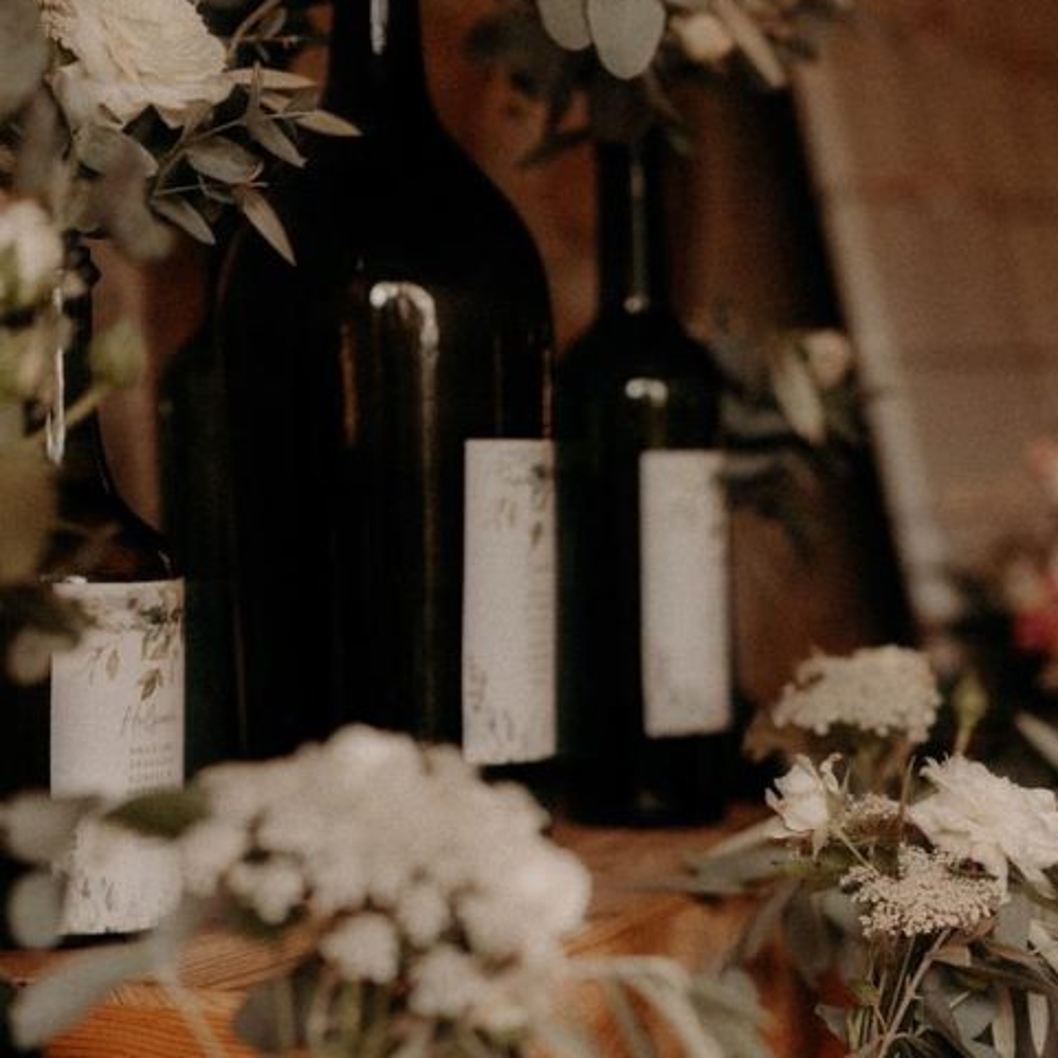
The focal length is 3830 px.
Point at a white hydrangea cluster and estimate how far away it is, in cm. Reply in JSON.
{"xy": [394, 867], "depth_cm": 104.1}
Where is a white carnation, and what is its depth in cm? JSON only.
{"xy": [130, 49], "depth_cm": 123.5}
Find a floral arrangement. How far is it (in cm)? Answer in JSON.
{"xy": [913, 902], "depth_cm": 130.6}
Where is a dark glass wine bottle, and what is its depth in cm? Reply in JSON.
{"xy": [388, 412], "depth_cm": 148.3}
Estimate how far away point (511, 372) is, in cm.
152.0
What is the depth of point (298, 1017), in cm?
107.8
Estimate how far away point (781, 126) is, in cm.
221.7
